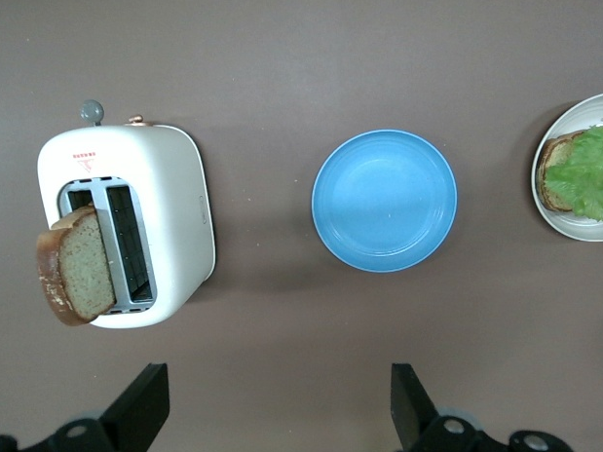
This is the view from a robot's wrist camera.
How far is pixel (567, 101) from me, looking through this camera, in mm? ~498 mm
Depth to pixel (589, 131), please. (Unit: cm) ~48.3 cm
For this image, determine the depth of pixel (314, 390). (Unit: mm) ~617 mm
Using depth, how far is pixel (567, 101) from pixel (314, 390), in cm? ~56.3 cm
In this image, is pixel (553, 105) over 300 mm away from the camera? yes
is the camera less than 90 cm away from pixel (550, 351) yes
